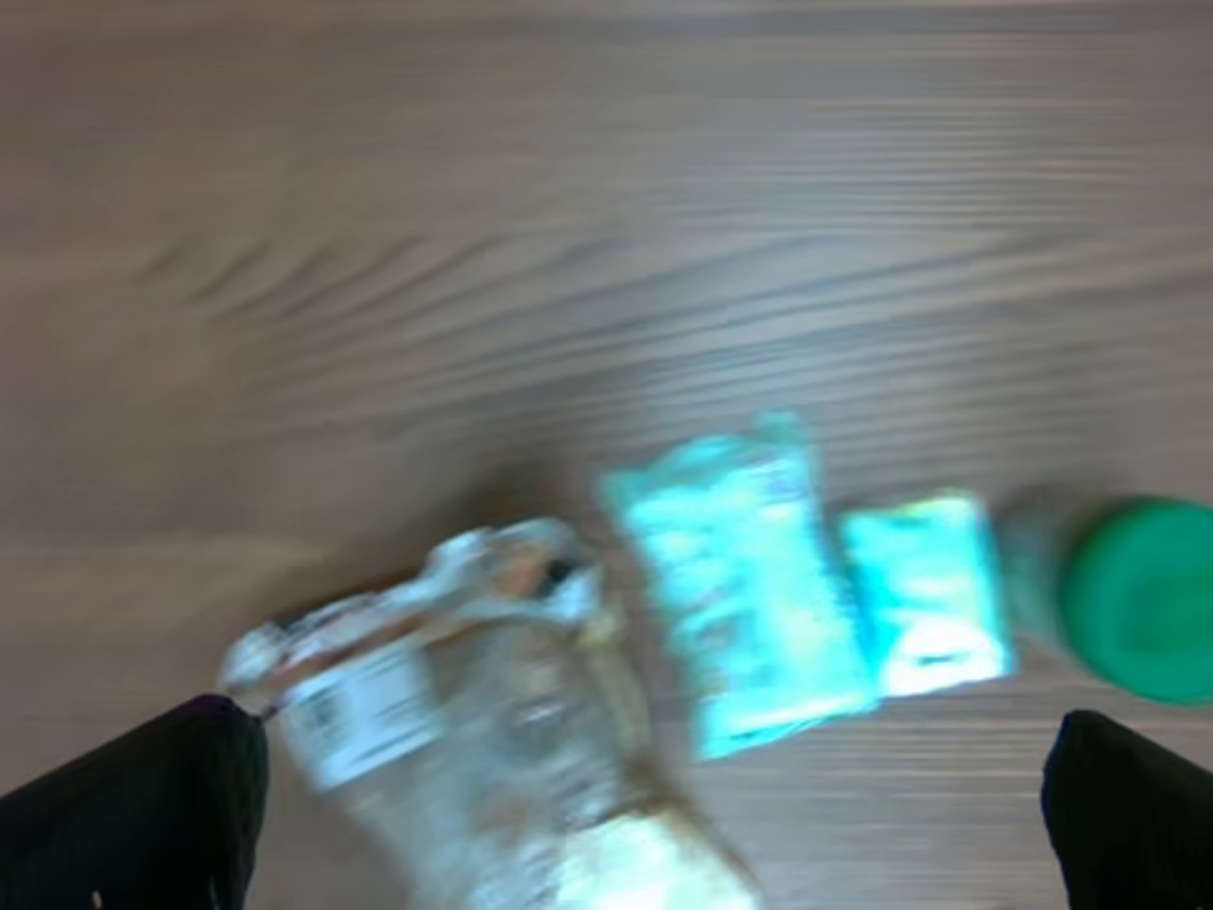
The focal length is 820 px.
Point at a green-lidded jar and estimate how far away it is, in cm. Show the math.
Pixel: (1138, 570)
Edge pixels: (1129, 691), (1143, 499)
Size in pixels = sqrt((1143 - 1129)^2 + (691 - 499)^2) = 193 px
Real size: about 6.1 cm
Depth = focal length * real size / size in pixels = 820 * 6.1 / 193 = 25.9 cm
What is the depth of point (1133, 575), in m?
0.26
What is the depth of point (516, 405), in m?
0.34
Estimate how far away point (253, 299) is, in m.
0.34
